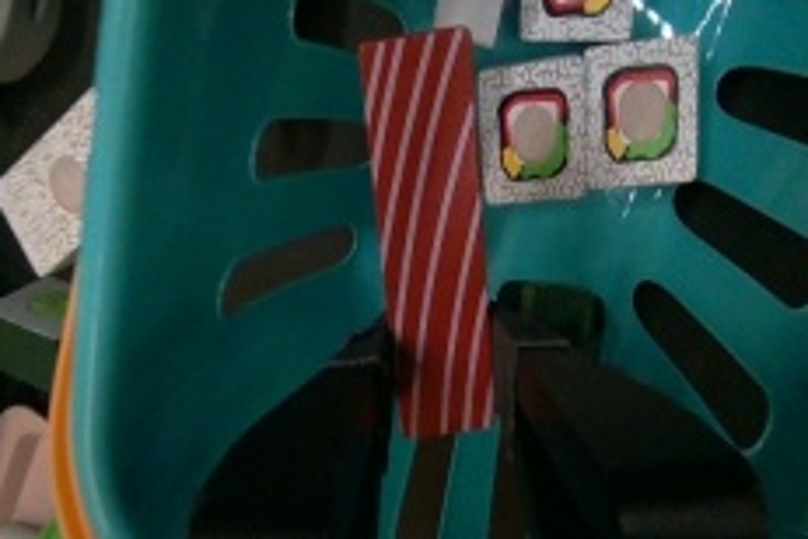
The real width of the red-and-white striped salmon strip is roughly 2.3 centimetres.
